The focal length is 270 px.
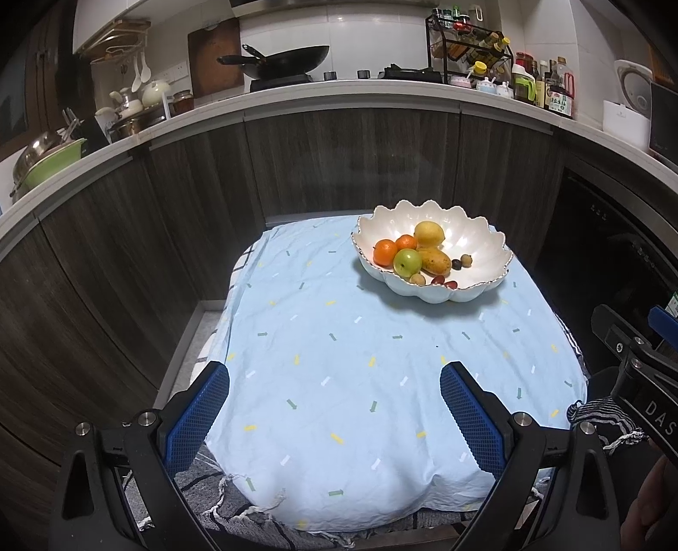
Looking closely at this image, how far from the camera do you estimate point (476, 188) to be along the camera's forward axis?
2.363 ft

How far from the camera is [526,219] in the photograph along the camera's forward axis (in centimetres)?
76.5

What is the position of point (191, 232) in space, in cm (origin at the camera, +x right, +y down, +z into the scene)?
(-51.9, -15.6, 82.6)

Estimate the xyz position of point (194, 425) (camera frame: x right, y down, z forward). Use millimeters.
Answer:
(-49, 50, 69)

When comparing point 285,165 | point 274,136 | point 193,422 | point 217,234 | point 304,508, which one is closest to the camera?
point 193,422

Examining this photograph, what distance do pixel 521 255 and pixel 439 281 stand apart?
722 millimetres

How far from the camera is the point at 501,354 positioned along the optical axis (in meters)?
0.31

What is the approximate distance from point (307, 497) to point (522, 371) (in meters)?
0.31

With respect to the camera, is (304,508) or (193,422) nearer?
(193,422)

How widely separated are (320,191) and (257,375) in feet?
1.90

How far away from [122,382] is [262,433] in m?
0.61

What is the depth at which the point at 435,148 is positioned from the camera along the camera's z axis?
656 mm

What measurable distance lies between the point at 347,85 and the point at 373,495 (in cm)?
77.0

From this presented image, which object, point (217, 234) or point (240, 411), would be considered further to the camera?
point (217, 234)

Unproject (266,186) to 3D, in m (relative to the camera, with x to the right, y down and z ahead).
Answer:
(-0.215, -0.266, 0.739)

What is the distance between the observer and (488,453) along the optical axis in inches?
2.36

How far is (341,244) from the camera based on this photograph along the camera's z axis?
0.55 meters

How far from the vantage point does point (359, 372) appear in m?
0.32

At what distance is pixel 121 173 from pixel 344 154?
0.67 meters

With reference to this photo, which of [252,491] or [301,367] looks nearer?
[252,491]

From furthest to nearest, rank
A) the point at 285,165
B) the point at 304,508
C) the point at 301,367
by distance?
the point at 285,165 → the point at 301,367 → the point at 304,508

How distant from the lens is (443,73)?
76.7 centimetres

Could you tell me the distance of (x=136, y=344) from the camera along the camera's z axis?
61.5cm
